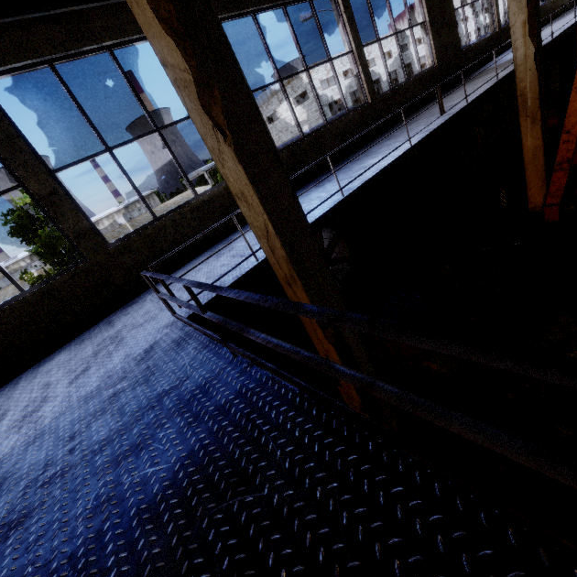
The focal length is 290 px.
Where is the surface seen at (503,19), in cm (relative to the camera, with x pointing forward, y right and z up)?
(6307, 4606, 5771)

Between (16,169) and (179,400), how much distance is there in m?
4.51

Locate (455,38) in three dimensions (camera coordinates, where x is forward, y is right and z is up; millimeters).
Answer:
(10646, 6053, 9050)

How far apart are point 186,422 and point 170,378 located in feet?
2.00

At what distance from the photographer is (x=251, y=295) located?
1.16 m

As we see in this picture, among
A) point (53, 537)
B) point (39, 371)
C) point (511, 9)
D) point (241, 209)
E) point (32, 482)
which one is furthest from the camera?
point (511, 9)

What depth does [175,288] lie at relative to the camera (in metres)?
4.49

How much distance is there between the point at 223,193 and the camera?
598cm

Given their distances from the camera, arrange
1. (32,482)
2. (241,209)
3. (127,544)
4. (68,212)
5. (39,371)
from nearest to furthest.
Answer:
(127,544) → (32,482) → (241,209) → (39,371) → (68,212)

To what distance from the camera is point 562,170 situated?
24.6 feet

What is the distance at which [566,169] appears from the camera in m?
7.44

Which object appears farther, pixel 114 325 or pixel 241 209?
pixel 114 325

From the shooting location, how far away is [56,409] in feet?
9.01

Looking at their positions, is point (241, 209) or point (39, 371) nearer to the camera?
point (241, 209)

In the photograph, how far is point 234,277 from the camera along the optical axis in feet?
12.0

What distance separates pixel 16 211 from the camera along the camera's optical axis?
16.2 meters

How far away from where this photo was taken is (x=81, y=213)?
4.68 meters

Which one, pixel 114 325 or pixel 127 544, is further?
pixel 114 325

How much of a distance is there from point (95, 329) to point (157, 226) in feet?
6.56

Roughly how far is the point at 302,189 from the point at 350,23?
4746 millimetres

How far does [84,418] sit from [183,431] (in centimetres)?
126

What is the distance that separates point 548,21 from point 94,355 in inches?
1014

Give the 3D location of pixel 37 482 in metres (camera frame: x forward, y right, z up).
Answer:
(1.93, -1.66, -1.28)
